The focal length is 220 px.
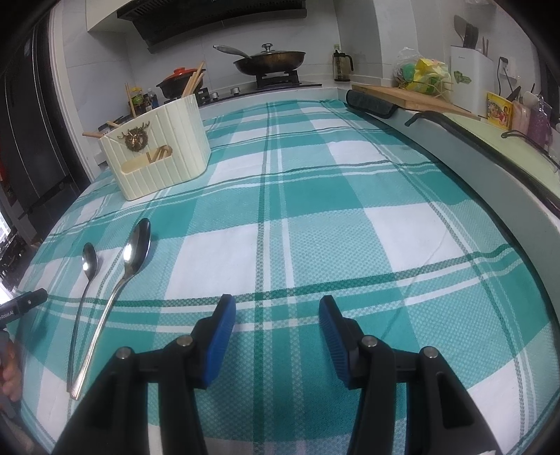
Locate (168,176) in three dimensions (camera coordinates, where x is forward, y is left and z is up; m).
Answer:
(0.289, 0.164, 0.101)

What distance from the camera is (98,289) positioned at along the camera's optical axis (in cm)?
16.7

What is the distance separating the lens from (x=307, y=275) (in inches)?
5.96

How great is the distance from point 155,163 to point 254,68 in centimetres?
73.3

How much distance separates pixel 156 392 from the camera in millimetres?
98

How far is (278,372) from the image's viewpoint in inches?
4.18

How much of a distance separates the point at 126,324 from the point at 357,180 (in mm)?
275

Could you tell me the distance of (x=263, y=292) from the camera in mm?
147

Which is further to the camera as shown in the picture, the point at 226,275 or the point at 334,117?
the point at 334,117

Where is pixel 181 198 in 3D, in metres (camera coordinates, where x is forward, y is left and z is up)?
(0.268, 0.129, 0.059)

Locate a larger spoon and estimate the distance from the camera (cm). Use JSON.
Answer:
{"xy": [137, 250], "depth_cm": 18.0}

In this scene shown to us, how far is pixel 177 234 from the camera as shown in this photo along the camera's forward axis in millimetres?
210

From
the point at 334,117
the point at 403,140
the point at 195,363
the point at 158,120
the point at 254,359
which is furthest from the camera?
the point at 334,117

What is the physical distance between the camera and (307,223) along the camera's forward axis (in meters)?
0.190

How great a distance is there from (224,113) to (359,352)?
2.514 feet

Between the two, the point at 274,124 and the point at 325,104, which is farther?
the point at 325,104

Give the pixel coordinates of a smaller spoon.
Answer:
[90, 261]

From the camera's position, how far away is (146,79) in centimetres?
85.2

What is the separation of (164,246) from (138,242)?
0.028 m
